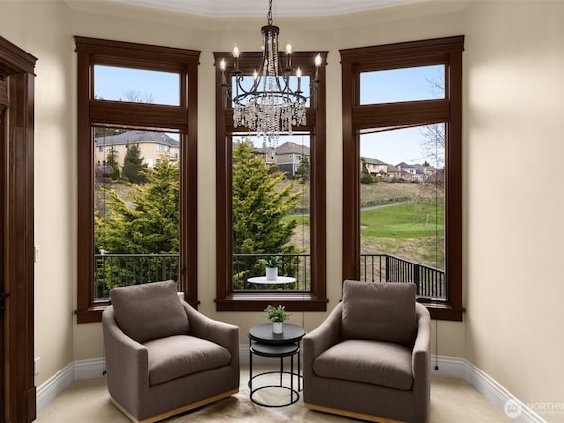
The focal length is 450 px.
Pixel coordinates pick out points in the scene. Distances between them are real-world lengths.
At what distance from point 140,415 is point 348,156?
276 cm

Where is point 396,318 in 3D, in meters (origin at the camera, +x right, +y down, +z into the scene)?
(0.89, 0.83, 3.50)

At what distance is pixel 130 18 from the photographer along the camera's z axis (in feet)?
13.3

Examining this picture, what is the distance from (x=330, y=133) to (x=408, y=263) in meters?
1.43

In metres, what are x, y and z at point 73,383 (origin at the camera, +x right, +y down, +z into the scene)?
(-1.77, 1.47, 3.80)

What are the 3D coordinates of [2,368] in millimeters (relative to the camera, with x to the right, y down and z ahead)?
(-1857, 1040, 2970)

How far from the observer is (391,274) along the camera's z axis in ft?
14.1

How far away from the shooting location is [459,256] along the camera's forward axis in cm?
397

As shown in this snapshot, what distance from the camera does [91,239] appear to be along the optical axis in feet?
13.2

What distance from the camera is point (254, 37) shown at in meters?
4.29

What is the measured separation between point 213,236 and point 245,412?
163cm

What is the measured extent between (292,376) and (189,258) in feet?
4.74

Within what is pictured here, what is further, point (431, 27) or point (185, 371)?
point (431, 27)

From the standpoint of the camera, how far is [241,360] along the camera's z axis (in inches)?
169

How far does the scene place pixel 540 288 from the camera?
2850 millimetres

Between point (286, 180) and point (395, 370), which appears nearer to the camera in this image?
point (395, 370)

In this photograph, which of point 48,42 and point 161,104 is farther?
point 161,104

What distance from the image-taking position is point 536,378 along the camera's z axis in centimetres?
288

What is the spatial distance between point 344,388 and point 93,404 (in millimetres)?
1891

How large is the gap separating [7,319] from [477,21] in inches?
166

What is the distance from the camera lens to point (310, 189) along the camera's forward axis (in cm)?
441
